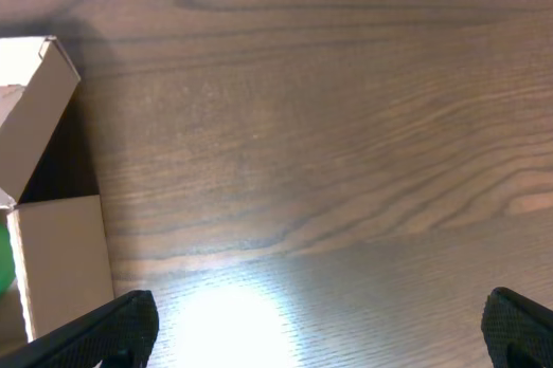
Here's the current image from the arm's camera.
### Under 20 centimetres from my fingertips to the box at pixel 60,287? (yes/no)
no

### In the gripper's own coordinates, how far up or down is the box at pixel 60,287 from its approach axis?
down: 10.6 centimetres

